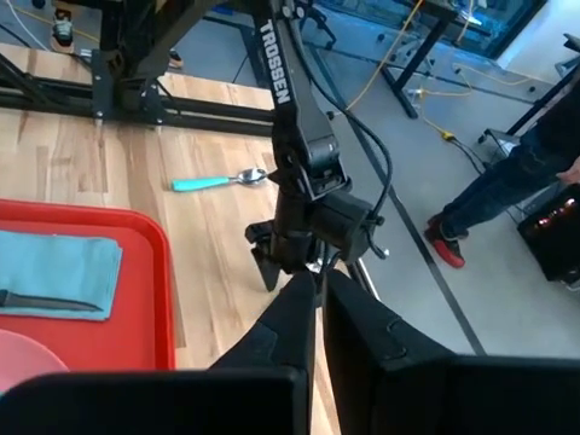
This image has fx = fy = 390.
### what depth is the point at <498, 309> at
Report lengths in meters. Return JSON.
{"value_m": 2.21}

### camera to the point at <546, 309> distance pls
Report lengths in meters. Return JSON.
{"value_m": 2.39}

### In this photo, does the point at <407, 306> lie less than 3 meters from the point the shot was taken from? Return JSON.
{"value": true}

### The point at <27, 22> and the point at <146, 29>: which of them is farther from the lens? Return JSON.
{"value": "point at <27, 22>"}

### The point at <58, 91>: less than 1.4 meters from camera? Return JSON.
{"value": true}

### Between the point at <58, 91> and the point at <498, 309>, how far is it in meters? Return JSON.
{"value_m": 2.32}

